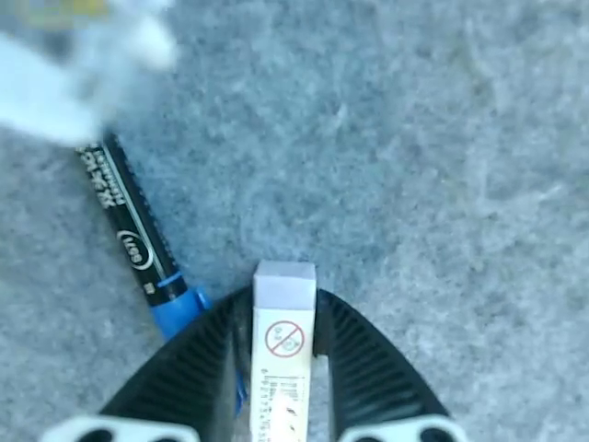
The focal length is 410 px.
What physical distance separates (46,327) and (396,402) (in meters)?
0.097

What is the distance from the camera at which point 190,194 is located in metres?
0.112

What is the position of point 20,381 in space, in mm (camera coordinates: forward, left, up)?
(119, 82, -46)

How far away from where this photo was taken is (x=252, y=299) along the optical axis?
0.113 metres

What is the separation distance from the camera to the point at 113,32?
0.103m

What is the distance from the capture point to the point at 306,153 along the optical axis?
0.366 feet

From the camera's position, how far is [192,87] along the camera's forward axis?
107mm

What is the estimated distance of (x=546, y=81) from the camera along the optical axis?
0.111 m

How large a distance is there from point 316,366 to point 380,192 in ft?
0.171

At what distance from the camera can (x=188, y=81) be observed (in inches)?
4.18

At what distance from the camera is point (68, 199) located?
110 millimetres

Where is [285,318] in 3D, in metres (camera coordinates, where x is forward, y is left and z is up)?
(0.106, 0.005, -0.025)

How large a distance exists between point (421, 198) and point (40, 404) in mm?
125

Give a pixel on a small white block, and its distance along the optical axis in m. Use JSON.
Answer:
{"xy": [281, 355], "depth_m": 0.108}

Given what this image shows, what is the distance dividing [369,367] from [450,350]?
1.73 inches
